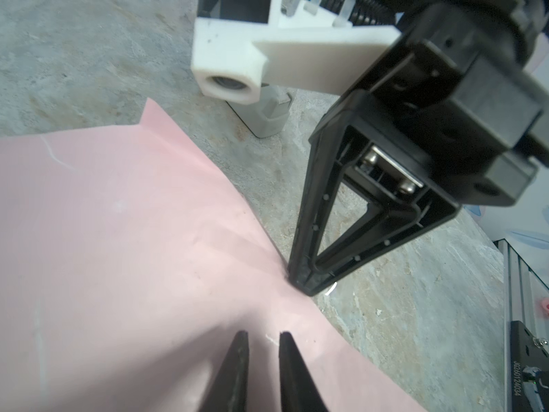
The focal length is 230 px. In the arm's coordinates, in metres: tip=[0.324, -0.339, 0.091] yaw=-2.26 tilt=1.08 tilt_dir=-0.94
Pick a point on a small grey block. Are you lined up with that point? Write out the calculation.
Small grey block: pixel (271, 115)
Spot straight below the gripper: (214, 349)
Gap right in the image ≈ 0.031 m
Gap up in the image ≈ 0.212 m
Image right, in the arm's axes = (cos(yaw), sin(yaw)) = (cos(-2.26), sin(-2.26)) = (-0.636, -0.772)
Image up, in the arm's axes = (-sin(yaw), cos(yaw)) = (0.772, -0.636)
Move = gap right × image right + gap up × image up = 0.031 × (-0.636, -0.772) + 0.212 × (0.772, -0.636) = (0.144, -0.159) m
Target = tip + move = (0.324, -0.339) + (0.144, -0.159) = (0.468, -0.498) m
Distance to move = √(0.144² + (-0.159)²) = 0.215 m
Lined up (within 0.02 m)? 0.215 ≥ 0.02, so no
